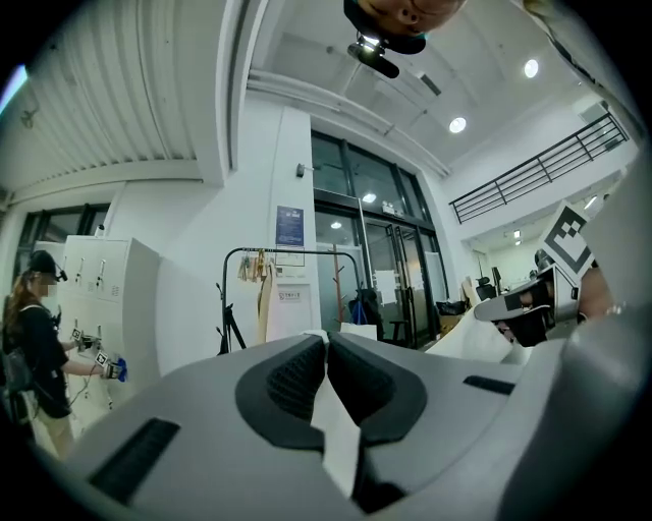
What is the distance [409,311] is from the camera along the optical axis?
254.3 cm

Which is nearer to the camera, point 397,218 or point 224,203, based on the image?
point 224,203

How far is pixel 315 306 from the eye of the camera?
1.547m

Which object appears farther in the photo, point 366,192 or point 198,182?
point 366,192

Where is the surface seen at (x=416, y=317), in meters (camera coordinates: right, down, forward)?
(1.786, 1.182, 2.634)

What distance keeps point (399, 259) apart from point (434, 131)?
4033mm

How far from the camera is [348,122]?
2846 millimetres

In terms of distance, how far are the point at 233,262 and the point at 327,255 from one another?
4.033 ft

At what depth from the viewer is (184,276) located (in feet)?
3.603

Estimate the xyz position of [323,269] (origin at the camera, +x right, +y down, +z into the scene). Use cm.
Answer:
(-1.3, 15.8, 208.3)

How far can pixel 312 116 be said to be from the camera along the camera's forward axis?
2490 millimetres

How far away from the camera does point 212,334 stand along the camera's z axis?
1.085 metres

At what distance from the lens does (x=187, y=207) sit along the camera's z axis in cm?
122.4

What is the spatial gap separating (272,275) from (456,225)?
5.754 m

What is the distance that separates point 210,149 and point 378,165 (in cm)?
396.4

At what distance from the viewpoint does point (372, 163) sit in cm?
356.5

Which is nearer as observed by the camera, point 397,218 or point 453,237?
point 397,218

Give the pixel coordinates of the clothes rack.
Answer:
[295,250]
